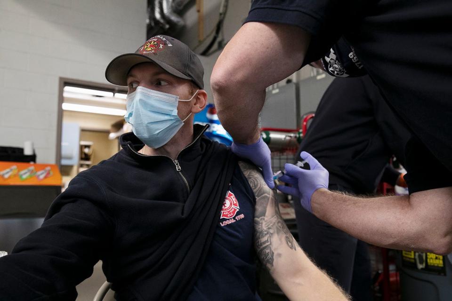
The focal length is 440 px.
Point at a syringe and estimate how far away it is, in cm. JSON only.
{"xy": [283, 171], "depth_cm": 111.0}
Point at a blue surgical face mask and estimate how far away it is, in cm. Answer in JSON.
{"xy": [154, 116], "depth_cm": 105.3}
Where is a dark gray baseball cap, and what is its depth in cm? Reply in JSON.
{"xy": [159, 56], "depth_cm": 104.0}
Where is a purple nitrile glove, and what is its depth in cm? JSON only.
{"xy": [304, 180], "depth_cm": 103.2}
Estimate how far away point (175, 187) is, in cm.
97.4
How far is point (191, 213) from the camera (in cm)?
95.1
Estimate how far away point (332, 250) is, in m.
1.306
